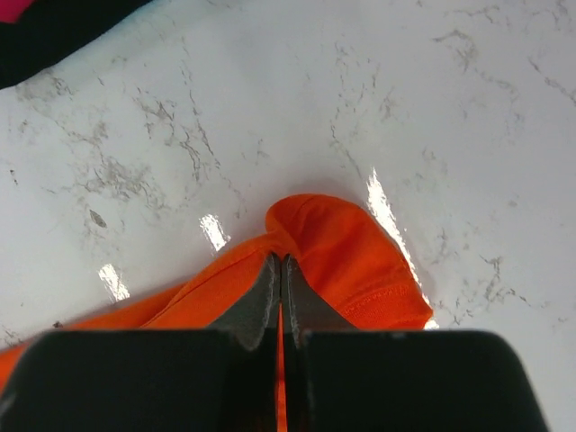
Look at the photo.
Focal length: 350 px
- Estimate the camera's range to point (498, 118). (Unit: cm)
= 16.1
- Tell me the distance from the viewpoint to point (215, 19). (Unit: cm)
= 16.7
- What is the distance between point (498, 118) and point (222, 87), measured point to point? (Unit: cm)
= 13.1
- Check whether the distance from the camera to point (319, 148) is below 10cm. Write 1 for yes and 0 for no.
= 0
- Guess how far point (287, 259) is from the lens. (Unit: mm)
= 144
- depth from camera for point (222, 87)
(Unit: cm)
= 17.4
